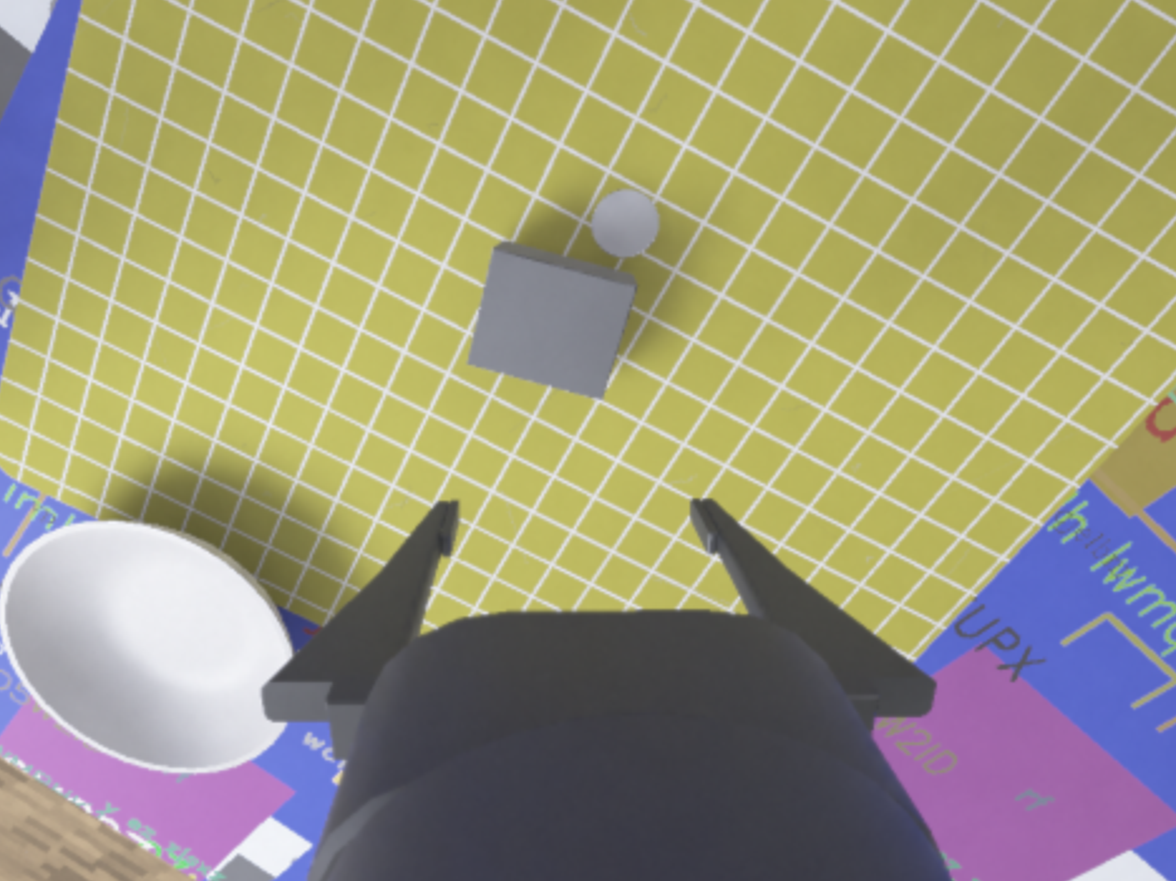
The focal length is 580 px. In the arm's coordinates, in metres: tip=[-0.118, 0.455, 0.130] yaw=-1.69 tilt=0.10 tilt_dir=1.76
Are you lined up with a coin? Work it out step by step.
Coin: pixel (625, 222)
Spot straight below the gripper: (580, 413)
Offset right in the picture ≈ 0.015 m
Offset up in the picture ≈ 0.074 m
Picture right, in the arm's axes = (cos(yaw), sin(yaw)) = (cos(-1.69), sin(-1.69)) = (-0.119, -0.993)
Picture up, in the arm's axes = (-sin(yaw), cos(yaw)) = (0.993, -0.119)
Move = offset right × picture right + offset up × picture up = 0.015 × (-0.119, -0.993) + 0.074 × (0.993, -0.119) = (0.072, -0.024) m
Goal = tip + move = (-0.118, 0.455) + (0.072, -0.024) = (-0.046, 0.431) m
Distance to move = √(0.072² + (-0.024)²) = 0.076 m
Lined up (within 0.02 m)? 0.076 ≥ 0.02, so no
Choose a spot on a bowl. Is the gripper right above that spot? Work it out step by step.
Bowl: pixel (144, 643)
Spot straight below the gripper: (580, 413)
Offset right in the picture ≈ -0.211 m
Offset up in the picture ≈ -0.126 m
Picture right, in the arm's axes = (cos(yaw), sin(yaw)) = (cos(-1.69), sin(-1.69)) = (-0.119, -0.993)
Picture up, in the arm's axes = (-sin(yaw), cos(yaw)) = (0.993, -0.119)
Move = offset right × picture right + offset up × picture up = -0.211 × (-0.119, -0.993) + (-0.126) × (0.993, -0.119) = (-0.100, 0.225) m
Goal = tip + move = (-0.118, 0.455) + (-0.100, 0.225) = (-0.218, 0.680) m
Distance to move = √((-0.100)² + 0.225²) = 0.246 m
Lined up (within 0.02 m)? 0.246 ≥ 0.02, so no
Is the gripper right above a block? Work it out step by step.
Block: pixel (552, 318)
Spot straight below the gripper: (580, 413)
Offset right in the picture ≈ -0.009 m
Offset up in the picture ≈ 0.044 m
Picture right, in the arm's axes = (cos(yaw), sin(yaw)) = (cos(-1.69), sin(-1.69)) = (-0.119, -0.993)
Picture up, in the arm's axes = (-sin(yaw), cos(yaw)) = (0.993, -0.119)
Move = offset right × picture right + offset up × picture up = -0.009 × (-0.119, -0.993) + 0.044 × (0.993, -0.119) = (0.045, 0.004) m
Goal = tip + move = (-0.118, 0.455) + (0.045, 0.004) = (-0.073, 0.459) m
Distance to move = √(0.045² + 0.004²) = 0.045 m
Lined up (within 0.02 m)? 0.045 ≥ 0.02, so no
